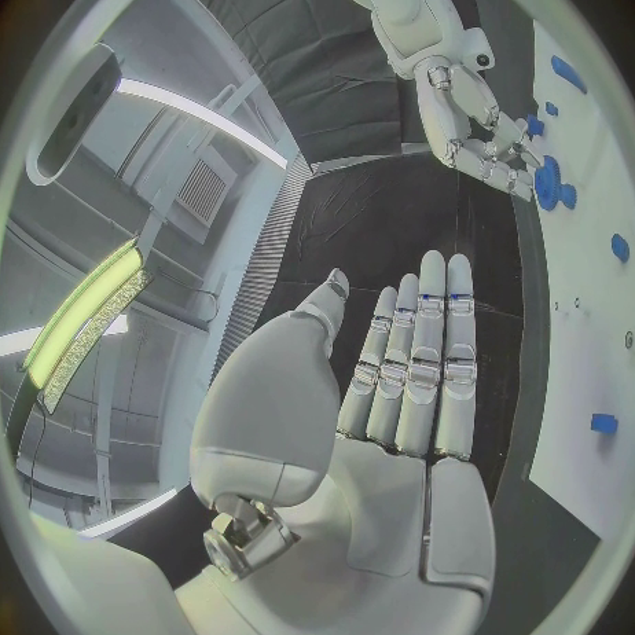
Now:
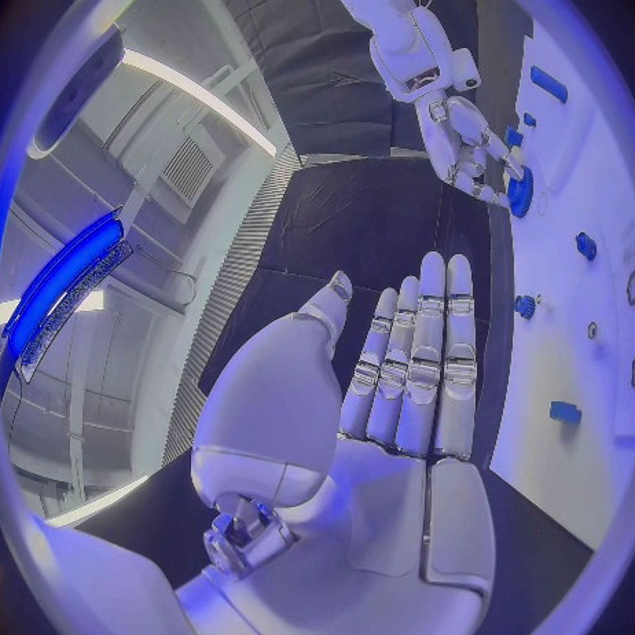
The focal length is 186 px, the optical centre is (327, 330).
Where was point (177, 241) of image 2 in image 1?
[197, 260]
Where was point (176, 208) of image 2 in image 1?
[194, 229]
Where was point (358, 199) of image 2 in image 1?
[373, 202]
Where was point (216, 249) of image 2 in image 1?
[235, 265]
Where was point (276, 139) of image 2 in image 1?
[286, 151]
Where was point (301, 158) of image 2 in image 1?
[312, 167]
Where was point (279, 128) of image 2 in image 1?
[288, 140]
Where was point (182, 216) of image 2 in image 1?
[199, 236]
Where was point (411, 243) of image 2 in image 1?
[431, 242]
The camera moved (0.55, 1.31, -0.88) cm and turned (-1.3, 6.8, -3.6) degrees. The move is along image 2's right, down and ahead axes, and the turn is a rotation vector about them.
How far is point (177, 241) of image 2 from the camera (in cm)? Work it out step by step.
In image 1: (197, 260)
Lens distortion: too large to triangulate
Depth by eye: about 182.8 cm
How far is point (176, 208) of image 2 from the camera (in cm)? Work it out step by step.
In image 1: (194, 229)
Lens distortion: too large to triangulate
Depth by eye: about 162.7 cm
